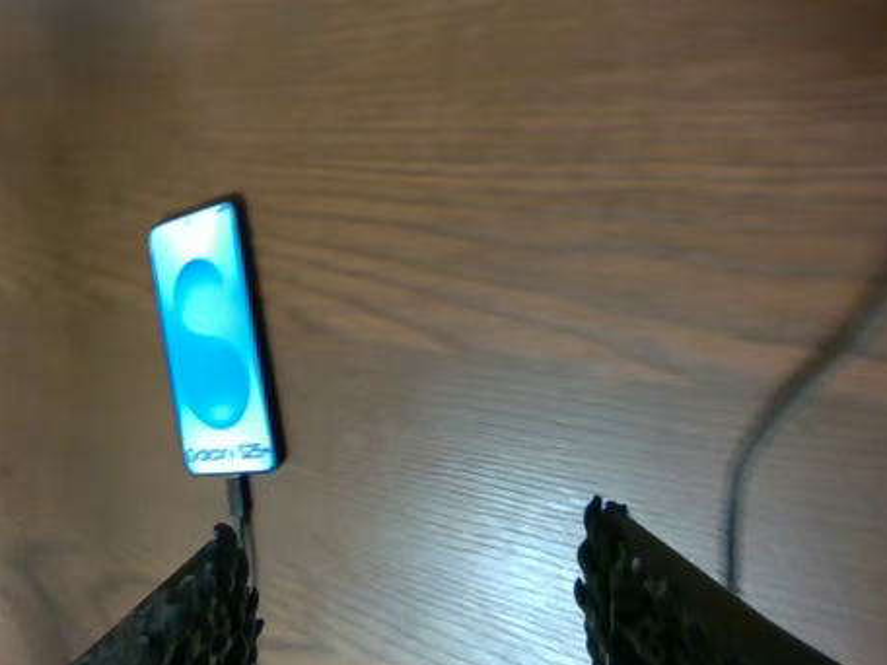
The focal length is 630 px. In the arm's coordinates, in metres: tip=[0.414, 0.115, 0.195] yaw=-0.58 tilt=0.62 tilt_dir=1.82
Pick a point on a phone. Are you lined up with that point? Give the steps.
Phone: at (199, 240)
Where the gripper would land if lowered vertically: (614, 416)
Offset right in the image ≈ -0.231 m
Offset up in the image ≈ 0.089 m
Image right, in the arm's axes = (cos(yaw), sin(yaw)) = (cos(-0.58), sin(-0.58)) = (0.836, -0.548)
Image up, in the arm's axes = (-sin(yaw), cos(yaw)) = (0.548, 0.836)
Move = offset right × image right + offset up × image up = -0.231 × (0.836, -0.548) + 0.089 × (0.548, 0.836) = (-0.144, 0.201) m
New position = tip + move = (0.414, 0.115) + (-0.144, 0.201) = (0.270, 0.316) m
Length of the move = √((-0.144)² + 0.201²) = 0.247 m
Lined up (within 0.02 m)? 0.247 ≥ 0.02, so no
